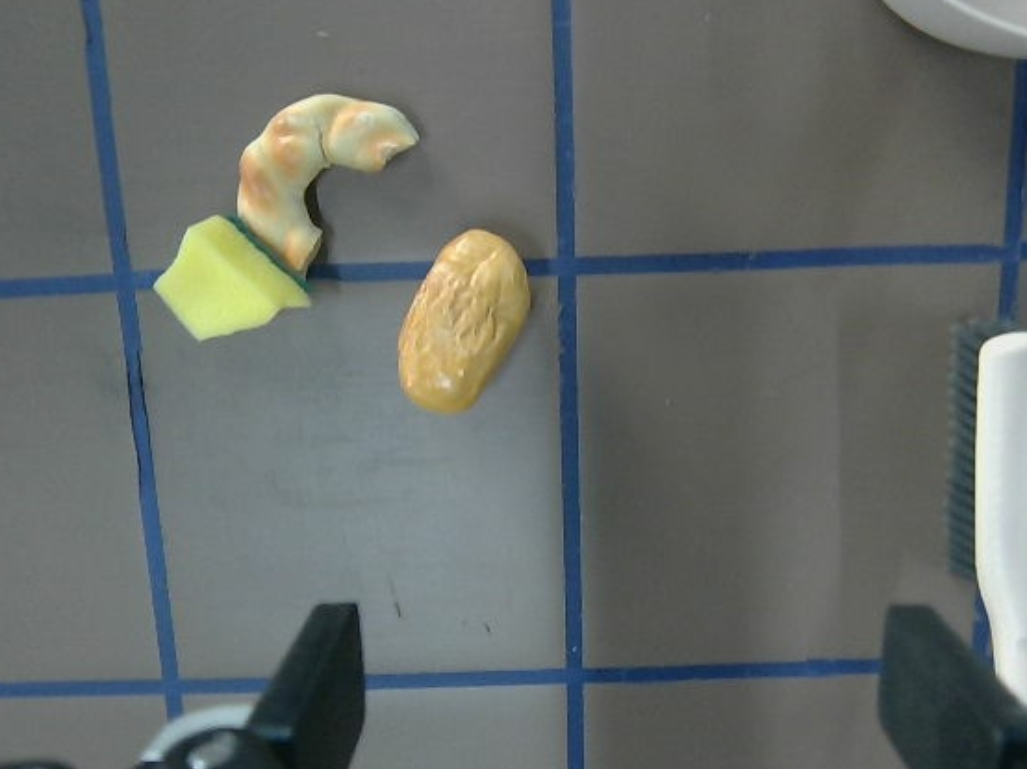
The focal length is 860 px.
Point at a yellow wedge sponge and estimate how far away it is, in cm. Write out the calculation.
Pixel: (221, 286)
Edge pixels: (190, 331), (263, 251)
Size in the image = √((263 - 190)² + (331 - 251)²) = 108 px
Actual size ≈ 5.7 cm
Depth = focal length × actual size / size in the image = 860 × 5.7 / 108 = 45.4 cm
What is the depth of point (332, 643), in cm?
12.5
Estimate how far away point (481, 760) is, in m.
0.498
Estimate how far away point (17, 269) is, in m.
0.459
